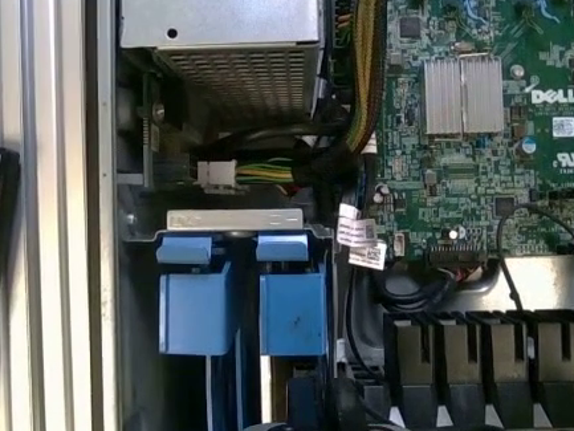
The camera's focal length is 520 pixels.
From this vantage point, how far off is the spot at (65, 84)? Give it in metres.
0.329 m.

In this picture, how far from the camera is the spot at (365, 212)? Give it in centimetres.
24.7 cm.

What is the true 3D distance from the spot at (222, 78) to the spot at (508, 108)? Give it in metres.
0.183 m.

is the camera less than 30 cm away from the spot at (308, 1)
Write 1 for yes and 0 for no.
1

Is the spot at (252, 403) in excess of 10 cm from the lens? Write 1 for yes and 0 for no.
1

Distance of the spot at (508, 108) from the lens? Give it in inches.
11.7 in.

